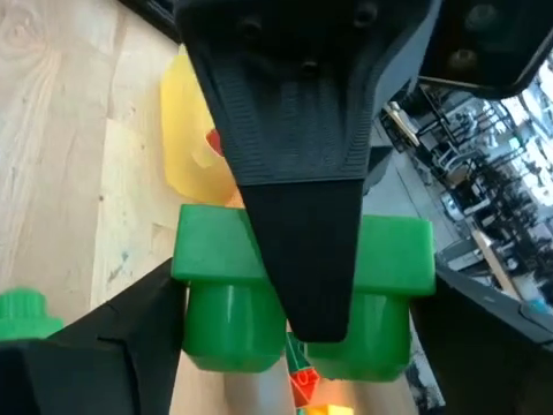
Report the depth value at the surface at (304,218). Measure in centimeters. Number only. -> 8.2
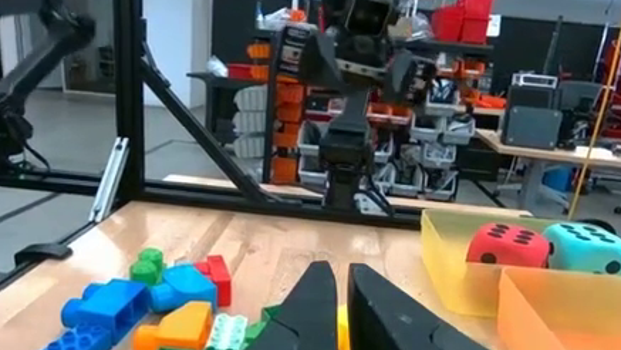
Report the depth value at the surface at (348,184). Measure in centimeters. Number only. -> 77.3
